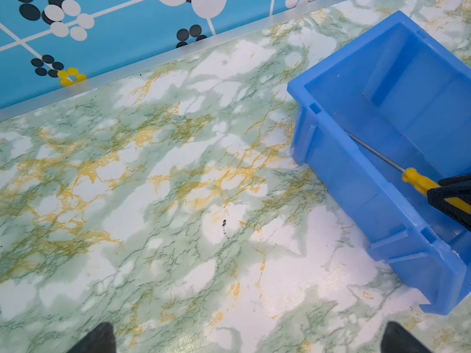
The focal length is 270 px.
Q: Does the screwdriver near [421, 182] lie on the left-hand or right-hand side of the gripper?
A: right
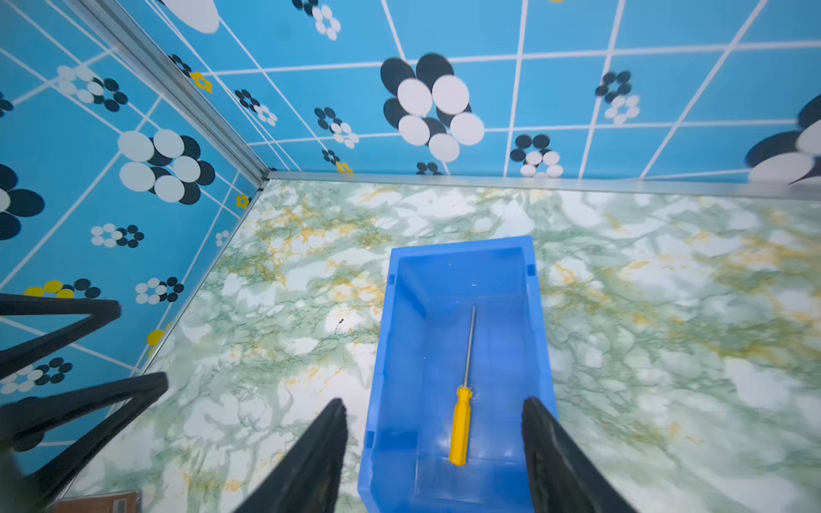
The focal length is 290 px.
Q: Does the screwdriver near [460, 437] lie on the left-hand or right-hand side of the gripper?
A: right
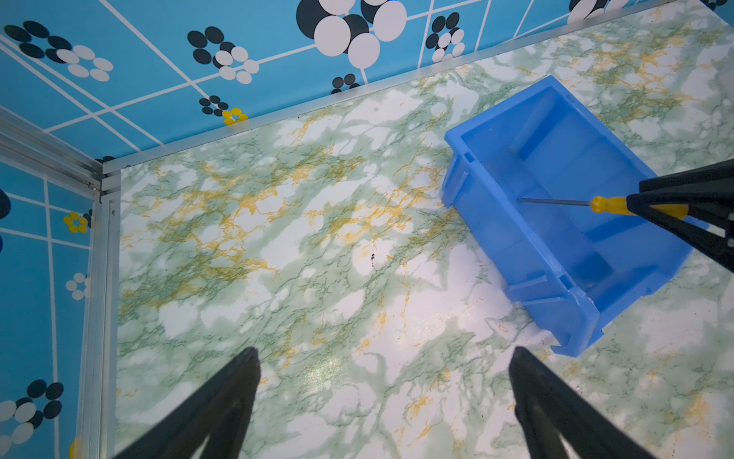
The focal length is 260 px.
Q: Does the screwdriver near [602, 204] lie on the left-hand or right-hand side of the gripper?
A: right
